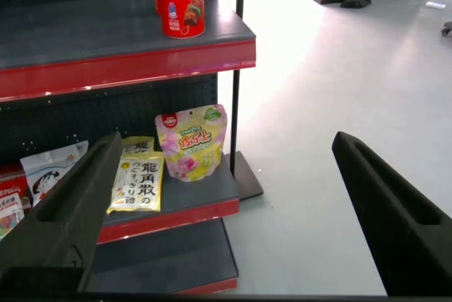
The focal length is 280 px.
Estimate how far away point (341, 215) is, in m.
1.330
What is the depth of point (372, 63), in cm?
233.4
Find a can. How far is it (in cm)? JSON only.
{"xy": [182, 12], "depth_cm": 38.4}
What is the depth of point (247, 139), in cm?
168.7
